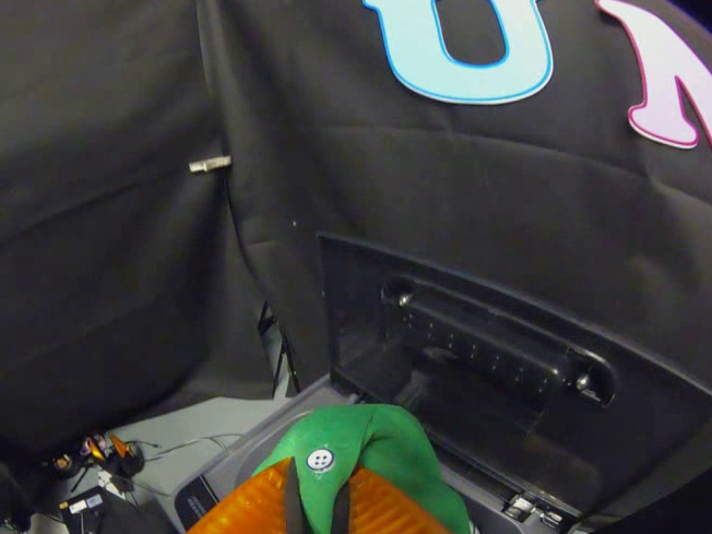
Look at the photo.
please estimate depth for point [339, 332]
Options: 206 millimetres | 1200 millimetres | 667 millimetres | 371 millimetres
371 millimetres
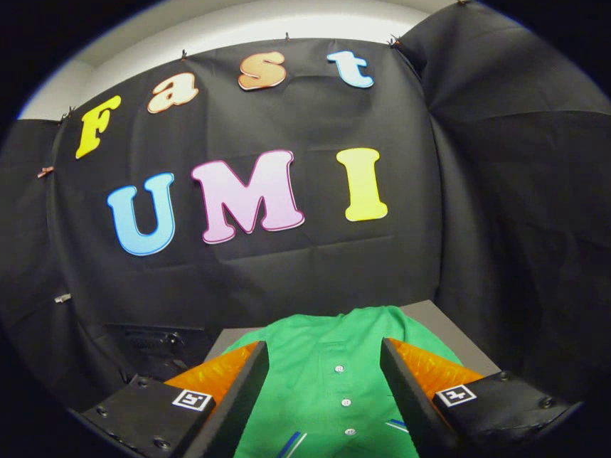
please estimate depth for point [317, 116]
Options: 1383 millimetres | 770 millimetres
770 millimetres
